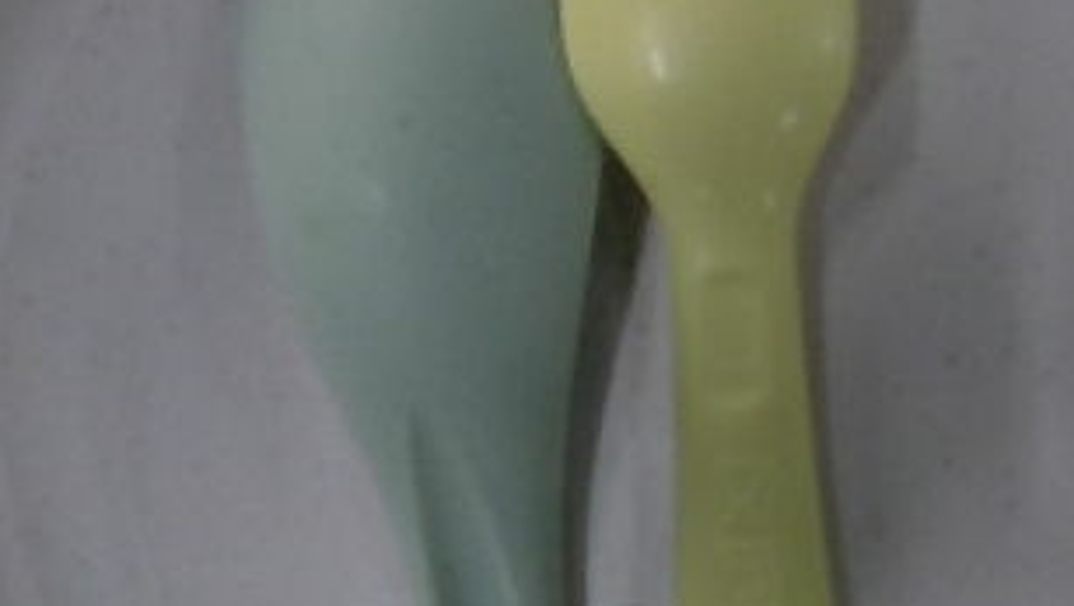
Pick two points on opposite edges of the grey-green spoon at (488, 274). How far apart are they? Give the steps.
Actual size ~ 3.2 cm
Opposite edges: (295, 315), (637, 243)
Size in pixels = sqrt((637 - 295)**2 + (315 - 243)**2) = 349 px
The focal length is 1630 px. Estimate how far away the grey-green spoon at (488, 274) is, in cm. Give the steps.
Depth = focal length * actual size / size in pixels = 1630 * 3.2 / 349 = 14.9 cm
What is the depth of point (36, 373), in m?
0.17
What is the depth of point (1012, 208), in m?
0.15
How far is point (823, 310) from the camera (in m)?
0.16
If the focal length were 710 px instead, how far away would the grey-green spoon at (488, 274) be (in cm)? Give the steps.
Depth = focal length * actual size / size in pixels = 710 * 3.2 / 349 = 6.5 cm
